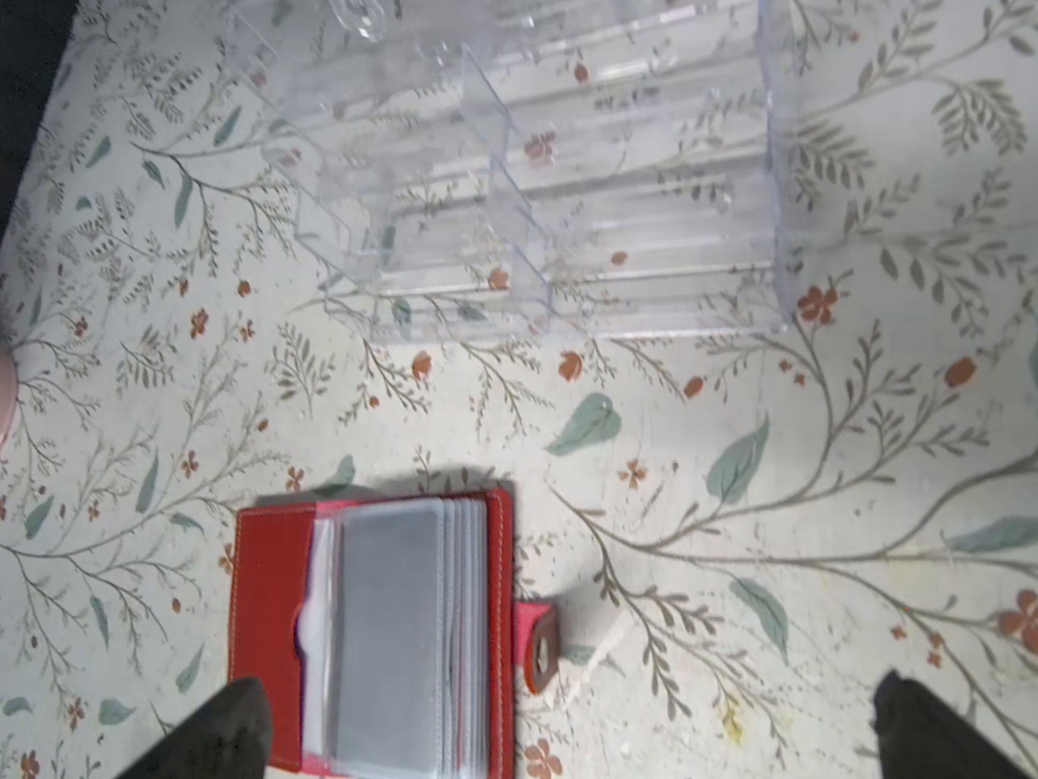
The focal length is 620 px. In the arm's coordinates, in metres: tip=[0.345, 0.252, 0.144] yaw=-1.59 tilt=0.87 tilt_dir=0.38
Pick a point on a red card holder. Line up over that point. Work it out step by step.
Red card holder: at (274, 529)
Where the gripper would land: (748, 649)
Gap right in the image ≈ -0.218 m
Gap up in the image ≈ 0.041 m
Image right, in the arm's axes = (cos(yaw), sin(yaw)) = (cos(-1.59), sin(-1.59)) = (-0.019, -1.000)
Image up, in the arm's axes = (-sin(yaw), cos(yaw)) = (1.000, -0.019)
Move = gap right × image right + gap up × image up = -0.218 × (-0.019, -1.000) + 0.041 × (1.000, -0.019) = (0.045, 0.217) m
Target = tip + move = (0.345, 0.252) + (0.045, 0.217) = (0.390, 0.469) m
Distance to move = √(0.045² + 0.217²) = 0.222 m
Lined up before the move (within 0.02 m)? 0.222 ≥ 0.02, so no
